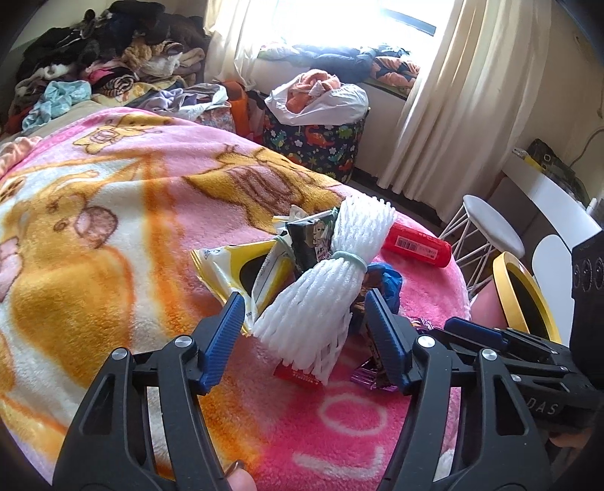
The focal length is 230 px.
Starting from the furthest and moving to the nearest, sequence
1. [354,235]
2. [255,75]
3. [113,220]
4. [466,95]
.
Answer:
[255,75] > [466,95] > [113,220] > [354,235]

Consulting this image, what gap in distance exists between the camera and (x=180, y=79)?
3.673ft

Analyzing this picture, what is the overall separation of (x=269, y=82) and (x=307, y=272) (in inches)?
65.34

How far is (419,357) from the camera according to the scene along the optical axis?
0.07 meters

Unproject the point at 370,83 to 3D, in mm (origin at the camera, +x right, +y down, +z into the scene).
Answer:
(409, -933, 1108)

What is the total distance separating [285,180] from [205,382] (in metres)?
0.24

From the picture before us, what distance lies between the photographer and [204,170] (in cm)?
25.8

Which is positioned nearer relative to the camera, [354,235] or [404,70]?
[354,235]

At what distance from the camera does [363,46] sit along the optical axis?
1087 mm

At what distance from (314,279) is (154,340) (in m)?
0.10

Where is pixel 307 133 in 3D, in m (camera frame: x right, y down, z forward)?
(0.024, -0.490, 0.989)

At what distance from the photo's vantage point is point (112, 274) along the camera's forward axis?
0.418ft

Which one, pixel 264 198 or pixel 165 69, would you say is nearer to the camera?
pixel 264 198

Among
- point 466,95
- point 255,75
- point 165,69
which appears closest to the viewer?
point 466,95

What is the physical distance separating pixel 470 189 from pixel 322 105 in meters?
0.95

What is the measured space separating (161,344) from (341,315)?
0.365ft

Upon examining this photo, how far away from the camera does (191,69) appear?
1.14 meters

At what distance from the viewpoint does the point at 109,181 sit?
0.21 m

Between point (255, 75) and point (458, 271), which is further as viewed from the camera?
point (255, 75)

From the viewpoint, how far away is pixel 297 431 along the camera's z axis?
100 millimetres

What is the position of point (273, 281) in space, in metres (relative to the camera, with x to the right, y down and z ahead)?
(-0.020, 0.029, 0.163)

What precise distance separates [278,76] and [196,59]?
608 mm

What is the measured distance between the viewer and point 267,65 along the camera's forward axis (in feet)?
4.14
